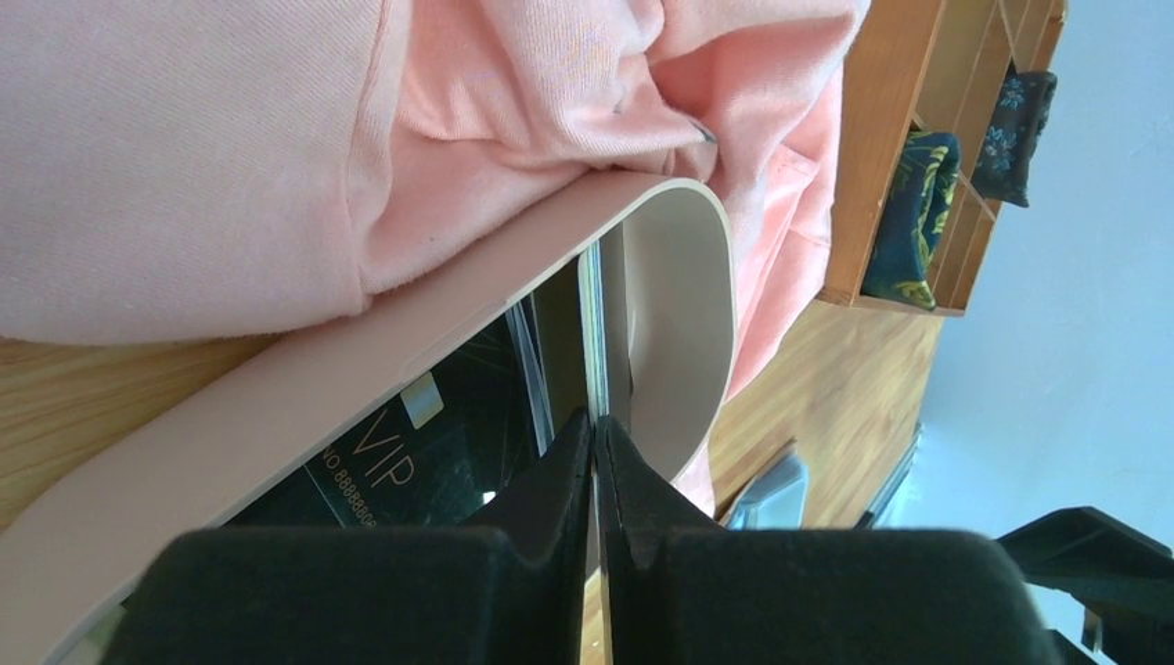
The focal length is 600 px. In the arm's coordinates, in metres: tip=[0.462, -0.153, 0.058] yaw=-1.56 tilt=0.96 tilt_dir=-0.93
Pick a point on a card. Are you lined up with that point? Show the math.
Card: at (593, 347)
Going straight down, the gripper lands at: (546, 391)
Error right in the picture ≈ 0.018 m
Error up in the picture ≈ 0.008 m
Picture right, in the arm's axes = (cos(yaw), sin(yaw)) = (cos(-1.56), sin(-1.56)) = (0.011, -1.000)
Picture up, in the arm's axes = (-sin(yaw), cos(yaw)) = (1.000, 0.011)
Move = error right * picture right + error up * picture up = 0.018 * (0.011, -1.000) + 0.008 * (1.000, 0.011) = (0.008, -0.018) m
Target = tip + move = (0.462, -0.153) + (0.008, -0.018) = (0.470, -0.171) m
Distance to move = sqrt(0.008^2 + (-0.018)^2) = 0.01970 m
Lined up (within 0.02 m)? 0.01970 < 0.02, so yes
